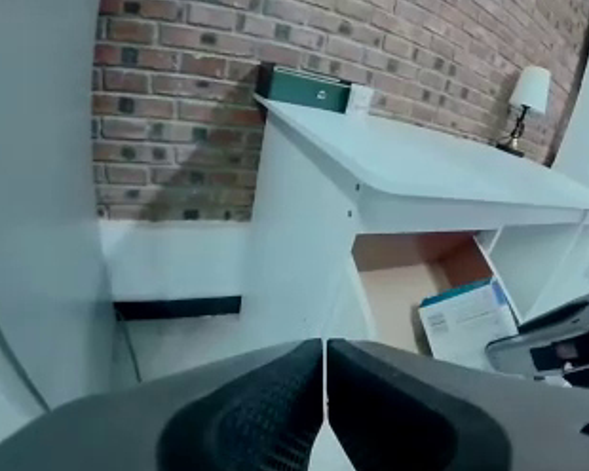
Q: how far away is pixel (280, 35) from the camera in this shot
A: 0.656 meters
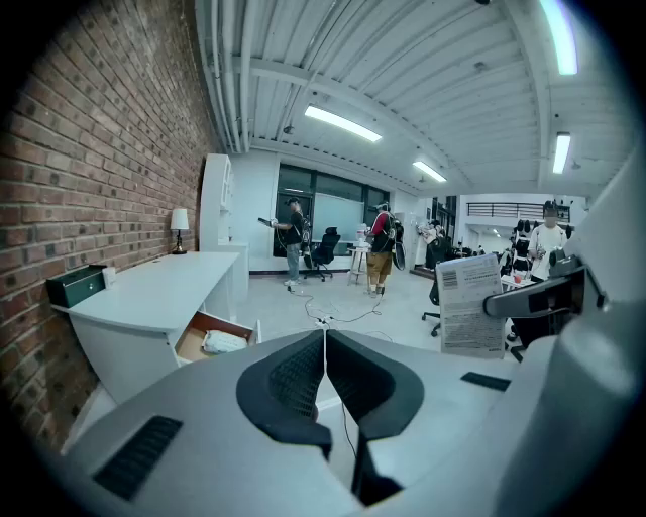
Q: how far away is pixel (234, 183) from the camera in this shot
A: 2.773 meters
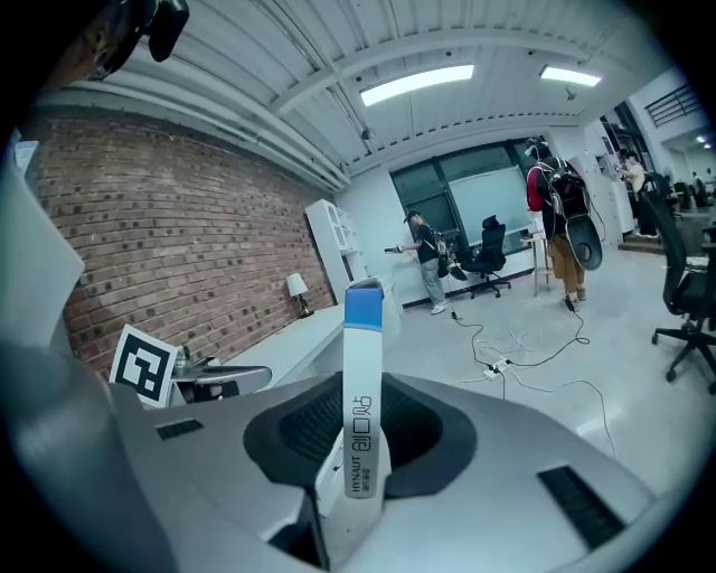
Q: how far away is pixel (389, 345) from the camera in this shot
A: 2.004 meters
